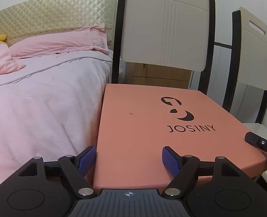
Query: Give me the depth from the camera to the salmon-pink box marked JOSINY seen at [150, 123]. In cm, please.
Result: About 20.1 cm.
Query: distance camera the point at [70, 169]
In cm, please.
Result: About 7.6 cm.
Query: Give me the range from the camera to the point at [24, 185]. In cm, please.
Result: About 5.1 cm.
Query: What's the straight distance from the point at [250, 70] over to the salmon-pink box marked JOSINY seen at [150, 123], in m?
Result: About 0.592 m.
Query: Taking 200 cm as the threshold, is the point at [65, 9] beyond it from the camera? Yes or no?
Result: No.
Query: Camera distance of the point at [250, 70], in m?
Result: About 0.475 m.
